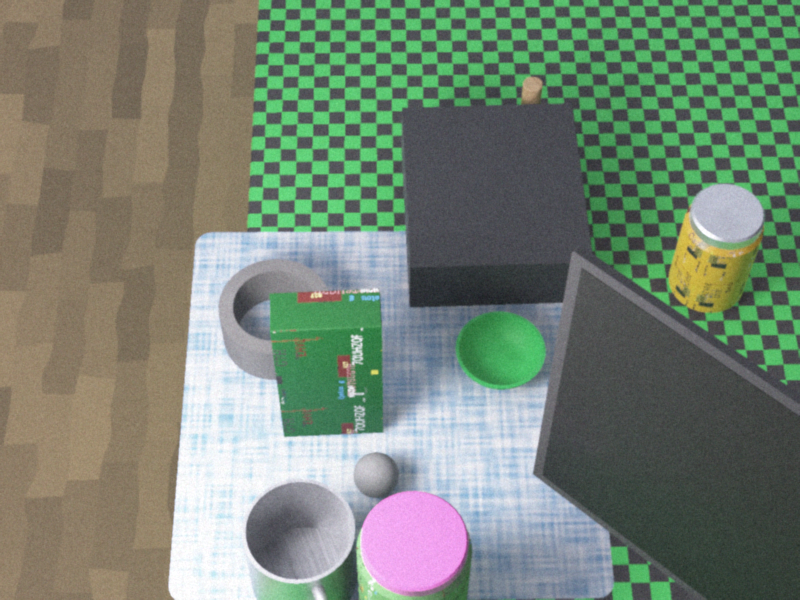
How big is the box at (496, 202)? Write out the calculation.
Actual size ≈ 20.1 cm
Endpoints: (494, 105), (500, 304)
Apparent size = √((500 - 494)² + (304 - 105)²) = 199 px
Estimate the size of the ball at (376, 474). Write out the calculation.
Actual size ≈ 3.8 cm
Endpoints: (376, 452), (376, 497)
Apparent size = 497 - 452 = 45 px
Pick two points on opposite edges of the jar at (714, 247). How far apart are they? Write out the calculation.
Actual size ≈ 7.0 cm
Endpoints: (680, 235), (753, 261)
Apparent size = √((753 - 680)² + (261 - 235)²) = 77 px
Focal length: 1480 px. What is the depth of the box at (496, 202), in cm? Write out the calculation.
Distance = focal length × actual size / apparent size = 1480 × 20.1 / 199 = 149.5 cm
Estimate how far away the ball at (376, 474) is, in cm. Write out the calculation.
Distance = focal length × actual size / apparent size = 1480 × 3.8 / 45 = 125.0 cm
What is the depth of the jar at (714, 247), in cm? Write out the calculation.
Distance = focal length × actual size / apparent size = 1480 × 7.0 / 77 = 134.5 cm
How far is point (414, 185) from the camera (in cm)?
139.6
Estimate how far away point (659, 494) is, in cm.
106.4
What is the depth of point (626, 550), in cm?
127.0
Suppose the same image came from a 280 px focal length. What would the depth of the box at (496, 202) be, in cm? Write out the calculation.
Distance = focal length × actual size / apparent size = 280 × 20.1 / 199 = 28.3 cm
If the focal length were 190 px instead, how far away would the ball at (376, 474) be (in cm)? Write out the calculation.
Distance = focal length × actual size / apparent size = 190 × 3.8 / 45 = 16.0 cm
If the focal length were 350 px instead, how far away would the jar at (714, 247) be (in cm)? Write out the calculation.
Distance = focal length × actual size / apparent size = 350 × 7.0 / 77 = 31.8 cm
